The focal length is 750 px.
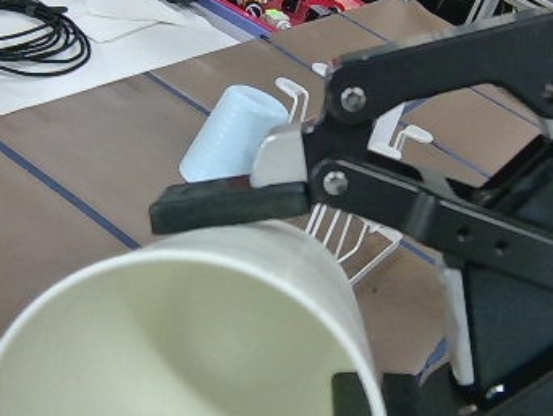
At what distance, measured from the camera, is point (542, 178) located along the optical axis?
0.531 ft

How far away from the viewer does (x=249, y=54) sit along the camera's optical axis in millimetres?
1040

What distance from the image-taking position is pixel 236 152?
60.1 centimetres

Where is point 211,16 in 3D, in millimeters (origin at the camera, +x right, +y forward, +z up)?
(-111, 1259, 323)

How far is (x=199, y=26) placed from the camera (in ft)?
4.055

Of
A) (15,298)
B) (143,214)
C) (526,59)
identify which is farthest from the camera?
(143,214)

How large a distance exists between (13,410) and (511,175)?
0.121m

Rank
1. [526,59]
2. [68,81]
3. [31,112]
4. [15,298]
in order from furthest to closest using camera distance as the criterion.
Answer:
[68,81]
[31,112]
[15,298]
[526,59]

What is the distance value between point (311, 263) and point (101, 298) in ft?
0.180

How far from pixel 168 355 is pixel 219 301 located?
2.0cm

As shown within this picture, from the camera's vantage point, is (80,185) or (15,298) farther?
(80,185)

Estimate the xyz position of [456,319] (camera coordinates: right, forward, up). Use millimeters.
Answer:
(41, 172, -26)

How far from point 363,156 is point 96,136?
2.149 ft

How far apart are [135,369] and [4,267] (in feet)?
1.460

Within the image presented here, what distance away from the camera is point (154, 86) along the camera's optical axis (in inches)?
35.28

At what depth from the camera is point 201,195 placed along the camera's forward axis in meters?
0.167

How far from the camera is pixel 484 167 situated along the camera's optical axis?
0.983 meters

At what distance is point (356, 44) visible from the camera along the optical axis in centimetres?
118.0

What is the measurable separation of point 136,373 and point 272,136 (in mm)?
78

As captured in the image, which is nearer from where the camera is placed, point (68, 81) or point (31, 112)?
point (31, 112)

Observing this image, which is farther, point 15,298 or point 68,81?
point 68,81

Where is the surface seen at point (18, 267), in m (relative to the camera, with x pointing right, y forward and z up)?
(-0.204, 0.617, -0.047)

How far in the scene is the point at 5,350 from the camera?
15.9 cm
